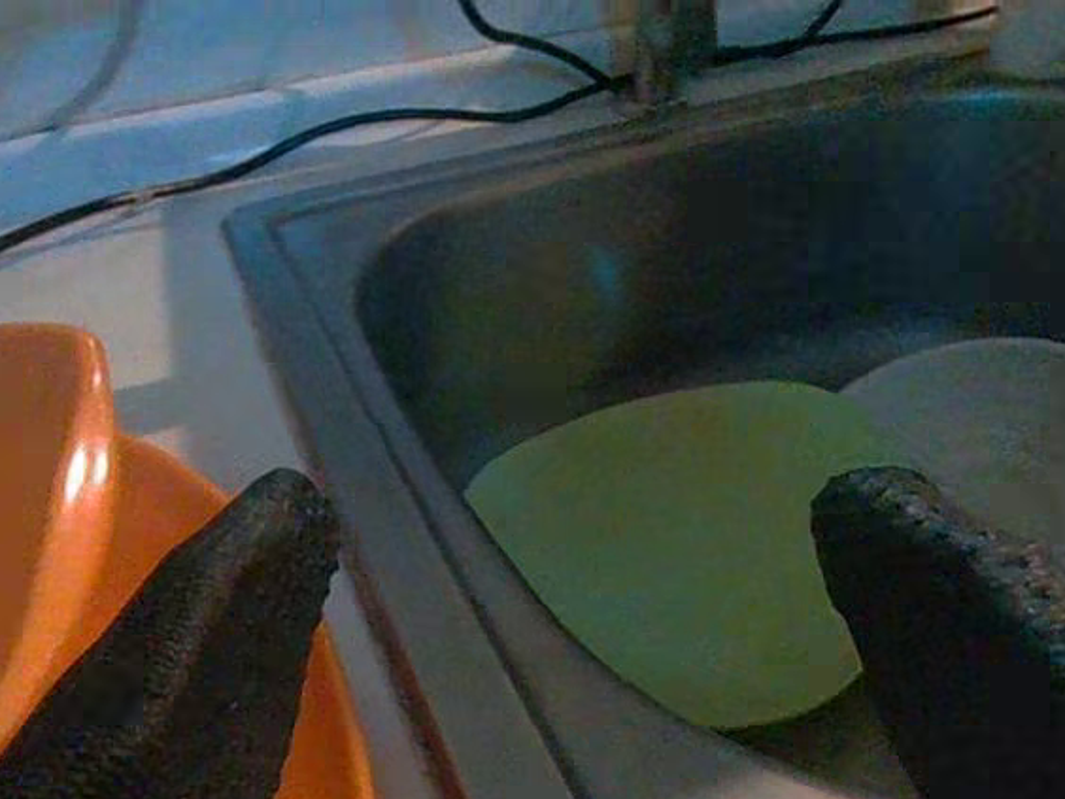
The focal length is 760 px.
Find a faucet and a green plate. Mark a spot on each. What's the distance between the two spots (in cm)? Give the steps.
Faucet: at (676, 29), depth ≈ 39.3 cm
Green plate: at (633, 480), depth ≈ 41.6 cm
Gap in the image plane ≈ 23.6 cm
Depth gap = 41.6 - 39.3 = 2.3 cm
Straight-line distance = sqrt(gap in the image plane^2 + depth gap^2) = sqrt(23.6^2 + 2.3^2) = 23.7 cm
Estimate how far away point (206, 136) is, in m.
0.388
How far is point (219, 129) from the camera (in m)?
0.390
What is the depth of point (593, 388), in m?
0.450
